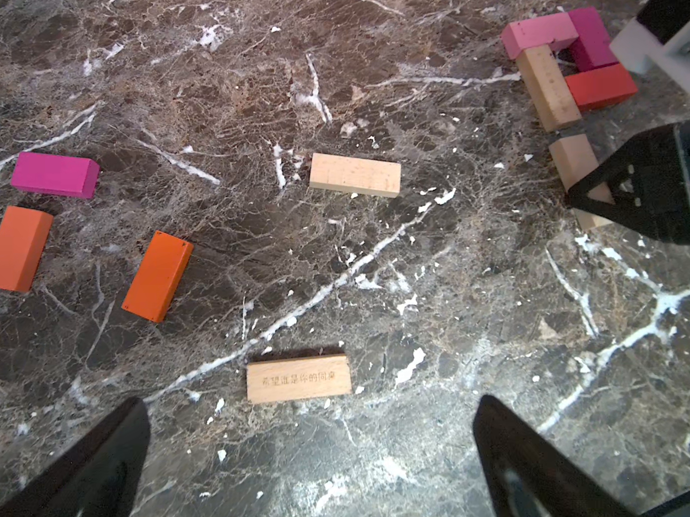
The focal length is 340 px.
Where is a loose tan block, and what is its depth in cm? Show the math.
Pixel: (298, 380)
Endpoints: (247, 383), (349, 373)
Span in pixels = √((349 - 247)² + (383 - 373)²) = 102 px
True span ≈ 7.4 cm
Depth = focal length × true span / span in pixels = 340 × 7.4 / 102 = 24.7 cm
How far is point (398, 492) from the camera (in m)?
0.238
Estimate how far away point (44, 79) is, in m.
0.313
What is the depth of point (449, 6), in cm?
33.9
